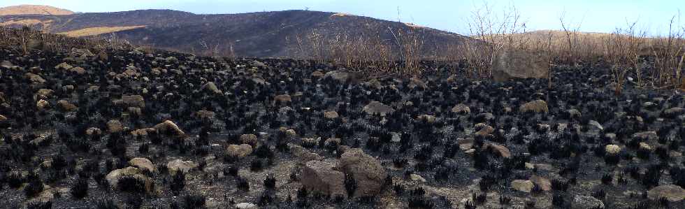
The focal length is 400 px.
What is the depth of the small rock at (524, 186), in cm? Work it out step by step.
Opposite edges: (510, 184), (534, 186)
True span: about 39.5 cm
Span in the image = sqrt((534 - 510)^2 + (186 - 184)^2) = 24 px
Distance from the camera = focal length * true span / span in the image = 400 * 39.5 / 24 = 658.3 cm
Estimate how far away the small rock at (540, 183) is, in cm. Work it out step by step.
Opposite edges: (530, 179), (551, 183)
True span: about 36.4 cm
Span in the image = sqrt((551 - 530)^2 + (183 - 179)^2) = 21 px
Distance from the camera = focal length * true span / span in the image = 400 * 36.4 / 21 = 693.3 cm
